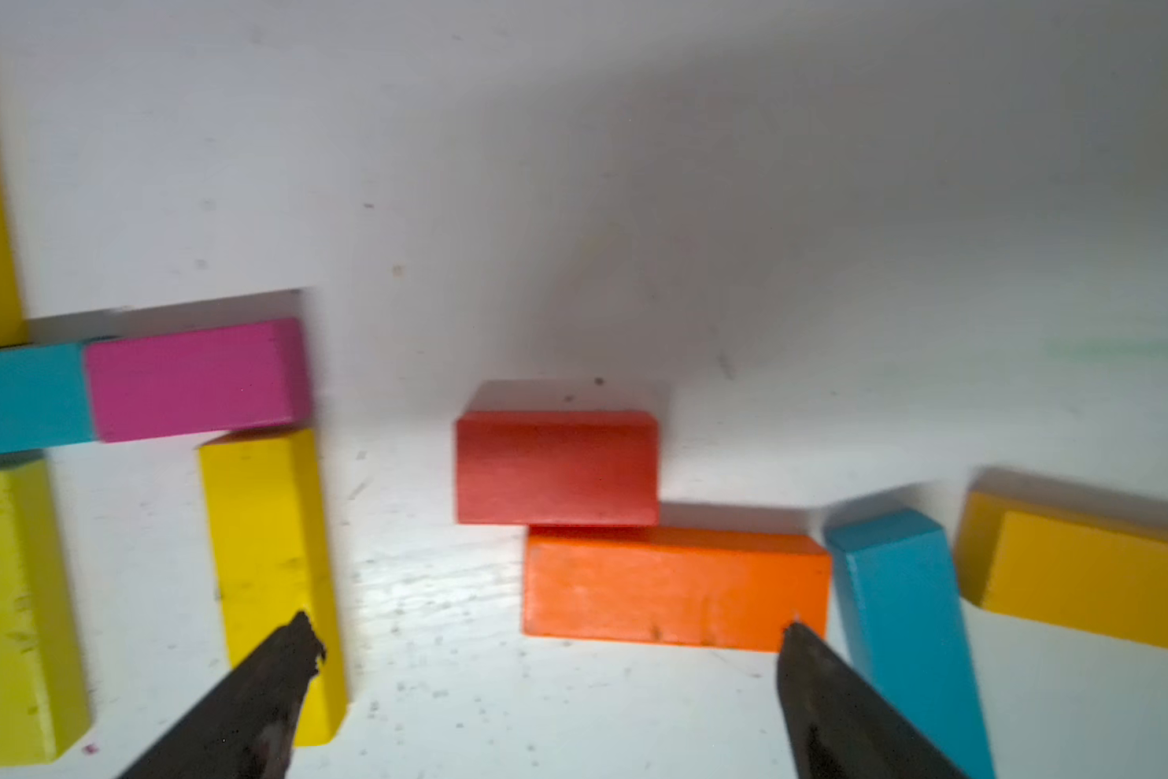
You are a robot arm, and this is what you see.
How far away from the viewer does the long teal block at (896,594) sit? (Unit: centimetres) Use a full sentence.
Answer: The long teal block at (896,594) is at a depth of 15.5 centimetres.
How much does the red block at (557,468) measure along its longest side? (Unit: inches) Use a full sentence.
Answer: Along its longest axis, the red block at (557,468) measures 2.3 inches.
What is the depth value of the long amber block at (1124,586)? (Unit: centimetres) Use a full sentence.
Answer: The long amber block at (1124,586) appears at a camera distance of 15.1 centimetres.
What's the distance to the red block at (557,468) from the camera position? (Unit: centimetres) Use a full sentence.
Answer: The range from the camera to the red block at (557,468) is 15.5 centimetres.
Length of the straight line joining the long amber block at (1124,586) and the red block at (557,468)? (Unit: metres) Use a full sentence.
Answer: Between the long amber block at (1124,586) and the red block at (557,468), the distance is 0.164 metres.
